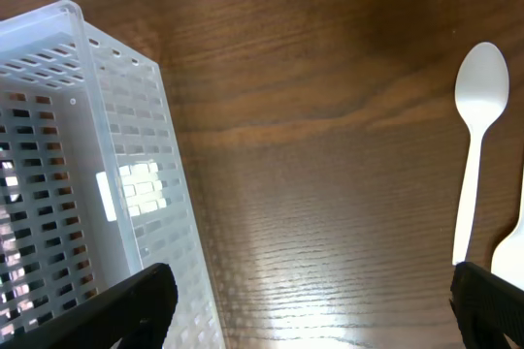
[request] If you push the spoon at 481,85 sideways from its left side, as seen from the camera, does it move toward the gripper or away from the gripper?
[reply] Away from the gripper
[request] If the spoon at 481,85 were slid straight up to the top edge of the photo, would it still be in the left half?
[reply] No
